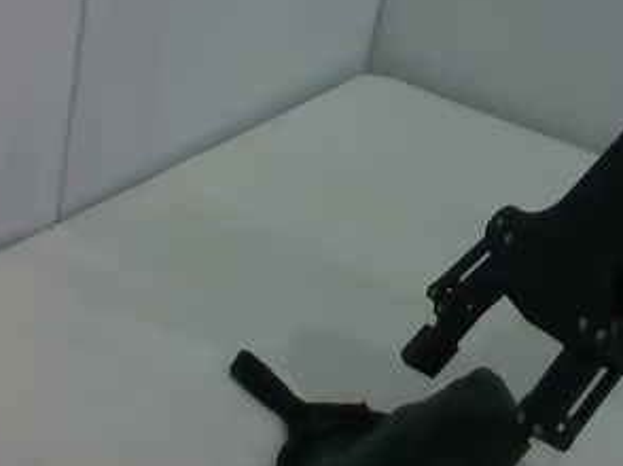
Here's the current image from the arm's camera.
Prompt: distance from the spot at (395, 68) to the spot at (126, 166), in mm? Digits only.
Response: 325

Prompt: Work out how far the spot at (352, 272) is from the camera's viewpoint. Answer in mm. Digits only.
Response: 685

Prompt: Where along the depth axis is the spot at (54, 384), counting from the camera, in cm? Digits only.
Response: 54.2

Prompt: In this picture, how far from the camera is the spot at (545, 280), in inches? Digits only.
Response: 18.8

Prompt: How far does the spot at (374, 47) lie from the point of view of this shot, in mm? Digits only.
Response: 977

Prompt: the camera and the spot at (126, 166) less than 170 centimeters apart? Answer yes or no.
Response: yes

